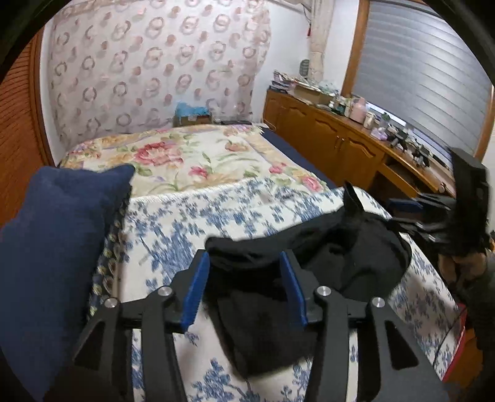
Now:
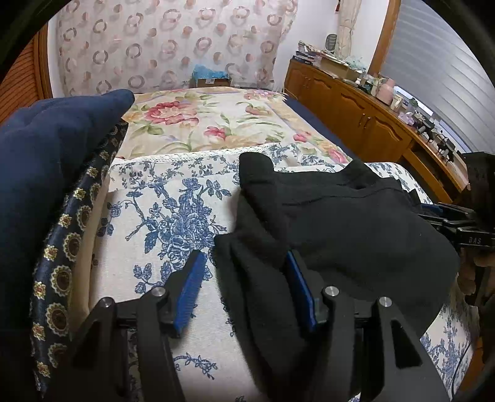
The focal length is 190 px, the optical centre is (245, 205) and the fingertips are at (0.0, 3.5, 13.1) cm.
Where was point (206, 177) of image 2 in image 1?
[191, 217]
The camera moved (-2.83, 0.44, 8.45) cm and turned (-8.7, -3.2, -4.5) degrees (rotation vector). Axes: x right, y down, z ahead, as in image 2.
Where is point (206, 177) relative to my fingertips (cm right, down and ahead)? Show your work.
In image 1: (191, 217)
Lens distortion: small
With the camera's turn undone = (191, 217) rotated by (8.7, 3.2, 4.5) degrees = (203, 184)
Disparity in y = 184 − 177 = 7 px, too small to triangulate
Depth ≈ 17.4 cm
Right of the camera = (x − centre x) × depth / focal length = (206 − 245) × 17.4 / 190 = -3.6 cm
Down from the camera = (y − centre y) × depth / focal length = (177 − 205) × 17.4 / 190 = -2.6 cm
From the fingertips = (right, down, depth) − fingertips = (-3.6, -2.6, 17.4) − (0.0, 3.5, 13.1) = (-3.6, -6.1, 4.3) cm
Would the fingertips close on that exact spot? no
